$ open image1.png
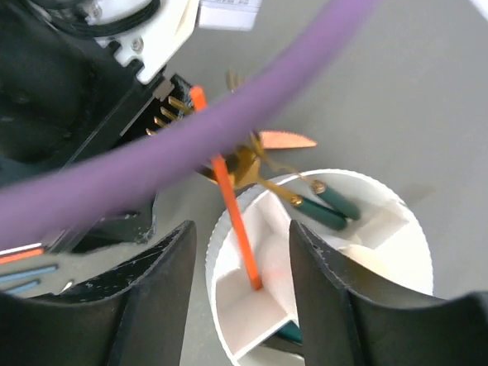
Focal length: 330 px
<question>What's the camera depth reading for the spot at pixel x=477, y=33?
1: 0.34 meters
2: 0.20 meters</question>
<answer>1</answer>
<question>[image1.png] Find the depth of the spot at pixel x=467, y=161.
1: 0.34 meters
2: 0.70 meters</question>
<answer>1</answer>
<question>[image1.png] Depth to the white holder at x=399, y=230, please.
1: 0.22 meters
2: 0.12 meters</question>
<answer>1</answer>
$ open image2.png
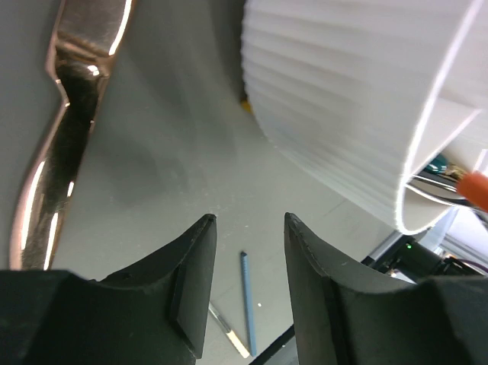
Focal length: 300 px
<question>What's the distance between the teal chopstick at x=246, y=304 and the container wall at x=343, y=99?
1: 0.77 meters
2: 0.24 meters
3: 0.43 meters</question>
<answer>2</answer>
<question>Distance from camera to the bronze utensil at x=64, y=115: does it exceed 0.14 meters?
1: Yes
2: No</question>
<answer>2</answer>
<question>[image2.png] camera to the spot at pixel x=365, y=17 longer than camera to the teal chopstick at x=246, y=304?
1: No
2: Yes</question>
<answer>1</answer>
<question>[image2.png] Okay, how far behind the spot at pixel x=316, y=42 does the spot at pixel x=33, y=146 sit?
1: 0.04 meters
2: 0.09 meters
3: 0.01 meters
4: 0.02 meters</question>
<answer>4</answer>
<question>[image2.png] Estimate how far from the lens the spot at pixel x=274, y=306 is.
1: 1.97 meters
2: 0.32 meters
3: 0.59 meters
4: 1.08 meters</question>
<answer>2</answer>
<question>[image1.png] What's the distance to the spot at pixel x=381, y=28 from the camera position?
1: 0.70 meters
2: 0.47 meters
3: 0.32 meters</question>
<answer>3</answer>
